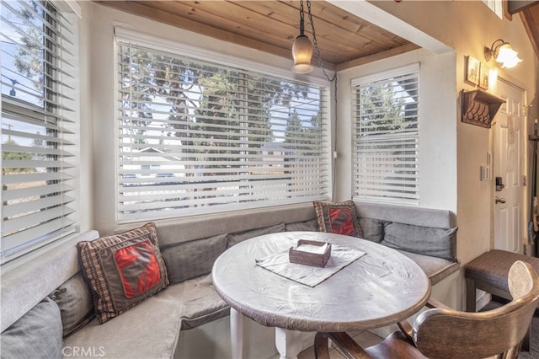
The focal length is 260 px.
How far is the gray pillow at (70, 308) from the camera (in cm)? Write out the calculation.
Opposite edges: (81, 271), (64, 337)
Physical span ≈ 32.1 cm
Span in the image = √((81 − 64)² + (337 − 271)²) = 68 px
Depth = focal length × physical span / span in the image = 260 × 32.1 / 68 = 122.7 cm
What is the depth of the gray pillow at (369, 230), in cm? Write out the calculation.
Opposite edges: (371, 218), (371, 241)
Physical span ≈ 22.5 cm
Span in the image = 241 − 218 = 23 px
Depth = focal length × physical span / span in the image = 260 × 22.5 / 23 = 254.3 cm
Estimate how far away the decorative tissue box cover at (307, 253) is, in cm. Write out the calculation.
Opposite edges: (289, 249), (330, 255)
Physical span ≈ 20.2 cm
Span in the image = √((330 − 289)² + (255 − 249)²) = 41 px
Depth = focal length × physical span / span in the image = 260 × 20.2 / 41 = 128.1 cm
